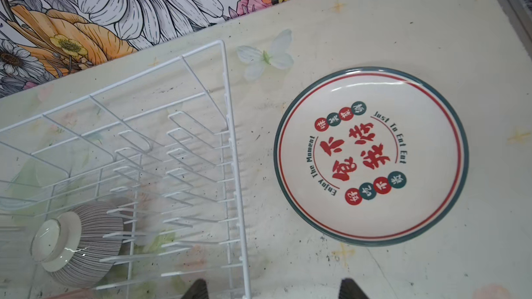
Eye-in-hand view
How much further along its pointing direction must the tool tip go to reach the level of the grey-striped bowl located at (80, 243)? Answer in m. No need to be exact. 0.15 m more.
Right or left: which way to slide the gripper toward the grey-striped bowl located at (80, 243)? I'd say left.
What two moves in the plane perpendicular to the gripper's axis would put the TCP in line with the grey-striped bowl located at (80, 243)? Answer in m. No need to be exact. It's 0.24 m to the left and 0.12 m down in the gripper's frame.
